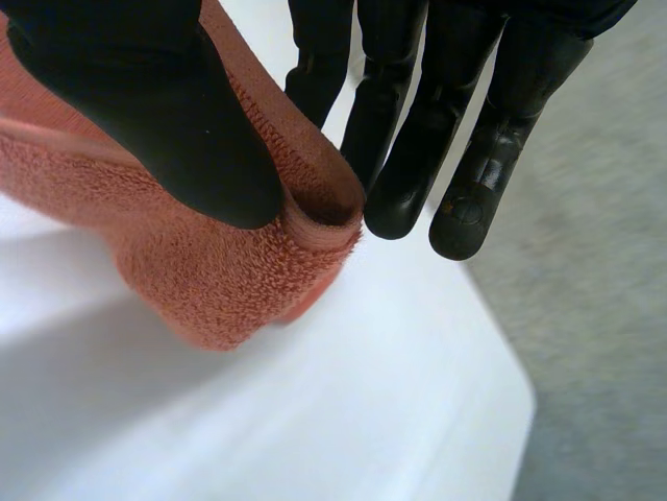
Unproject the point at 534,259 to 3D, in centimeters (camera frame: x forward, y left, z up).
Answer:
(63.9, -31.9, -1.9)

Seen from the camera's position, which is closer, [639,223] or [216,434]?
[216,434]

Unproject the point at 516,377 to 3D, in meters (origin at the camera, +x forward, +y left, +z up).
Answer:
(0.663, -0.303, -0.211)

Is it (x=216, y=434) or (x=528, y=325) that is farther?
(x=528, y=325)

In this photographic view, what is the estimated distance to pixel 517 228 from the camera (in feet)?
2.10

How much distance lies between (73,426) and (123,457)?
0.118ft

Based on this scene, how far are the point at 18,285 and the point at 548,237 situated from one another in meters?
0.64

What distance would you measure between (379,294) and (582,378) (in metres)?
0.39

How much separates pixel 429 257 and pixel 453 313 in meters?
0.09

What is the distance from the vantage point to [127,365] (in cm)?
26.9

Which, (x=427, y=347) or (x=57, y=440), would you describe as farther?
(x=427, y=347)

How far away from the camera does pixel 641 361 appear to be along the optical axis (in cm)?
59.4

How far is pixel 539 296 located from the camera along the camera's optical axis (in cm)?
65.0

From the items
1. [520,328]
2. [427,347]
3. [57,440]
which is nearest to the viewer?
[57,440]

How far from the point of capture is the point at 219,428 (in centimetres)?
29.5

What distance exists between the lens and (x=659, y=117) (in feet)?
1.67

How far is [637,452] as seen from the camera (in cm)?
63.1

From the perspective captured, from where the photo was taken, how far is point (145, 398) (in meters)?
0.27

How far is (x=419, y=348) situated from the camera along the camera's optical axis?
20.05 inches

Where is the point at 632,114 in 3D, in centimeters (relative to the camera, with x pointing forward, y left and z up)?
(52.3, -38.9, 17.1)

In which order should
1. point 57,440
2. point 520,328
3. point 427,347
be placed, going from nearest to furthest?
point 57,440, point 427,347, point 520,328

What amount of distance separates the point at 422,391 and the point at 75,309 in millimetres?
362

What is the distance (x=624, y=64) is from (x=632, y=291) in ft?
1.00
